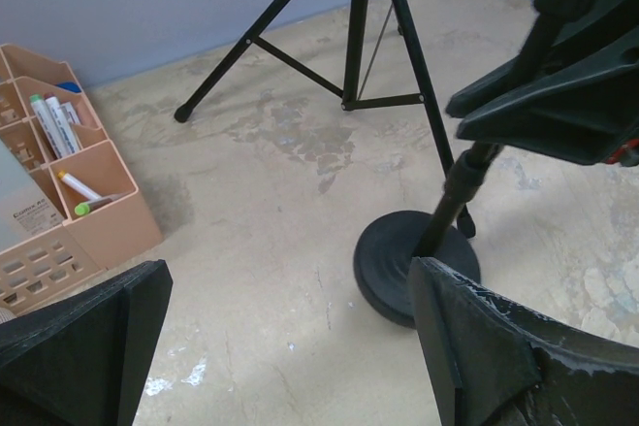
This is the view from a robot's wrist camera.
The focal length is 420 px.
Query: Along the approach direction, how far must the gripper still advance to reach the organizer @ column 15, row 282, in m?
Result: 0.113 m
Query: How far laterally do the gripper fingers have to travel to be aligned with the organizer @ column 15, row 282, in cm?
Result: left by 25.9 cm
